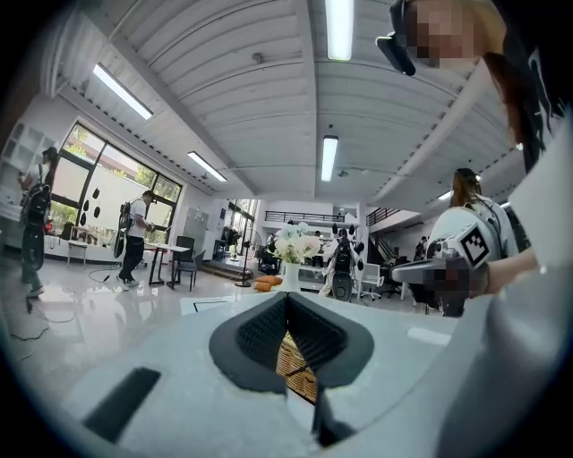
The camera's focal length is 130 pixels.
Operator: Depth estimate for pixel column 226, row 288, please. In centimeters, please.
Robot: The camera is 272.9 cm from pixel column 226, row 288.
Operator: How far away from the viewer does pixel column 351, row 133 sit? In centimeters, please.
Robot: It's about 182.3 cm away.
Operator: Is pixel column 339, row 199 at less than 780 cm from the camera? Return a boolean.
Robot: true
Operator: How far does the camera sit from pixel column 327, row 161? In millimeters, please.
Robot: I'd estimate 2099 mm.
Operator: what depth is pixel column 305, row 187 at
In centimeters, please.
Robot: Roughly 387.4 cm.
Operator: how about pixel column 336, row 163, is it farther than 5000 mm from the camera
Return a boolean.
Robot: false
